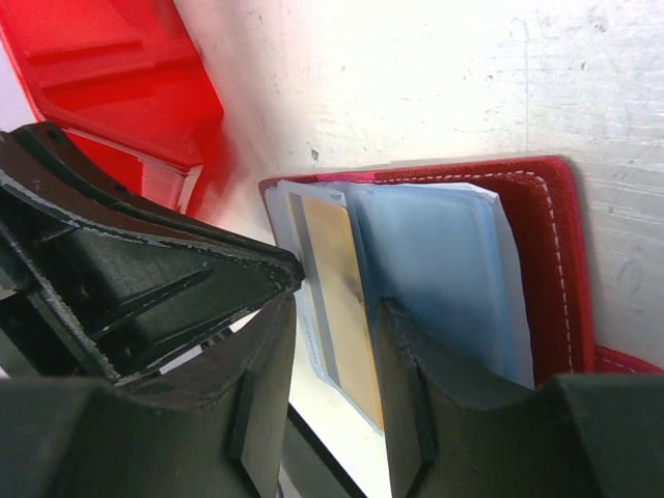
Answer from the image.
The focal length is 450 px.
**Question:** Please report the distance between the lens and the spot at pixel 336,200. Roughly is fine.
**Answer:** 6 in

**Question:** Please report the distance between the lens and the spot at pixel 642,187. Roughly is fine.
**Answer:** 3 in

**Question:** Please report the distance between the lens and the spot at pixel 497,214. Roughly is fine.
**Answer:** 4 in

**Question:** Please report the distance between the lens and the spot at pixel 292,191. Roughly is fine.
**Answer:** 7 in

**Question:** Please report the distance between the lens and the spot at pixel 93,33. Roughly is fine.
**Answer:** 8 in

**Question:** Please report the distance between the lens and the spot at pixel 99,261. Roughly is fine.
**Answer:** 7 in

